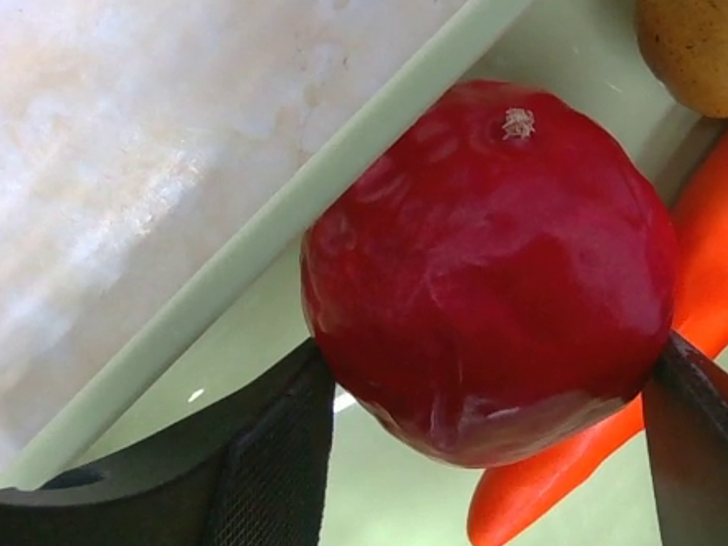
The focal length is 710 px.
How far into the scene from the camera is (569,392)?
111 millimetres

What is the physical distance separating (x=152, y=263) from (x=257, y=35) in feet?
0.194

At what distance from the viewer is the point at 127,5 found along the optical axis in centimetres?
16.0

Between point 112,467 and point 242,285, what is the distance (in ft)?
0.317

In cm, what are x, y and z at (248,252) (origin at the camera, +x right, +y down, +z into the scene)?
(-2.7, -0.5, 17.8)

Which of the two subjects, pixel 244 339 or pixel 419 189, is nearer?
pixel 419 189

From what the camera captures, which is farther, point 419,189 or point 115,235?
point 115,235

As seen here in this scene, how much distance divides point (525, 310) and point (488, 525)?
0.288ft

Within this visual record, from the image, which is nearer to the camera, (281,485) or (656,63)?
(281,485)

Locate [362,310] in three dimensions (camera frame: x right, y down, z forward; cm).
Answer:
(0.0, 0.6, 11.4)

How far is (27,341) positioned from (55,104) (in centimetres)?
5.7

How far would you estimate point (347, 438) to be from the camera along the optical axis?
19.6cm

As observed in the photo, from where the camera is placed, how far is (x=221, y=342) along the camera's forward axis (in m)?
0.185

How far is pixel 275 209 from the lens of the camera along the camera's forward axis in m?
0.176

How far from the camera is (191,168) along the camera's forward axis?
0.173 meters

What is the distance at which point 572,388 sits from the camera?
0.363 ft

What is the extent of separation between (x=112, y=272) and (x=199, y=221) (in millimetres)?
23

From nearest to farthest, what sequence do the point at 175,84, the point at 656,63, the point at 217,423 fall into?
the point at 217,423, the point at 656,63, the point at 175,84

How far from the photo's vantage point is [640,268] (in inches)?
4.23

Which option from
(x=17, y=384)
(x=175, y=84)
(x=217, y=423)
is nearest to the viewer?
(x=217, y=423)

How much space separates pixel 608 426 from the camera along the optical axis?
0.532ft

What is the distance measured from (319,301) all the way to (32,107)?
0.290ft

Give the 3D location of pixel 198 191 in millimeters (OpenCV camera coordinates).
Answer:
(-38, -19, 175)
